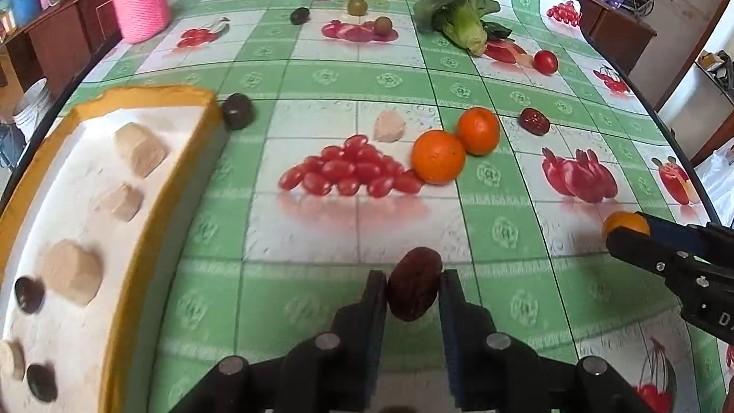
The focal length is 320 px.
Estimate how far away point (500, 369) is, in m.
0.067
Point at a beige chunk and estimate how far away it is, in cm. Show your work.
Position in the image: (390, 126)
Opposite edges: (388, 142), (390, 109)
Size in pixels = sqrt((390 - 388)**2 + (142 - 109)**2) = 33 px
Real size ~ 2.4 cm
Distance = focal length * real size / size in pixels = 320 * 2.4 / 33 = 23.3 cm
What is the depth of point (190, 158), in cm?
15.1
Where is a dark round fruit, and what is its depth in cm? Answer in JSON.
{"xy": [238, 111], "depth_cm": 20.4}
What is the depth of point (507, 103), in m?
0.293
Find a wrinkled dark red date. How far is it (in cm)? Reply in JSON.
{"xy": [414, 293], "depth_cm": 11.3}
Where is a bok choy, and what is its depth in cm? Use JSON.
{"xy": [462, 16], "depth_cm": 32.0}
